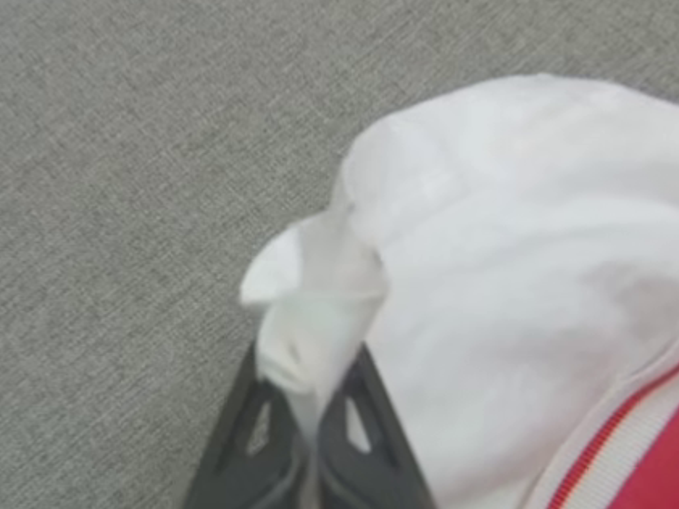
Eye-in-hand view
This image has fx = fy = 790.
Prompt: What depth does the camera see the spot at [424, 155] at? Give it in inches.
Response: 5.5 in

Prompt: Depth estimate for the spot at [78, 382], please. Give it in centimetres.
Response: 18.8 cm

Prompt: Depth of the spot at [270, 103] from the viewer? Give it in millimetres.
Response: 212 mm

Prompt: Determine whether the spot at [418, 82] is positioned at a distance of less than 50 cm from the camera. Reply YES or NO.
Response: YES

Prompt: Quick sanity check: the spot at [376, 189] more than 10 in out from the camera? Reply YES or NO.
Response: NO

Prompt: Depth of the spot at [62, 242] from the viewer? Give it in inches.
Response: 8.0 in

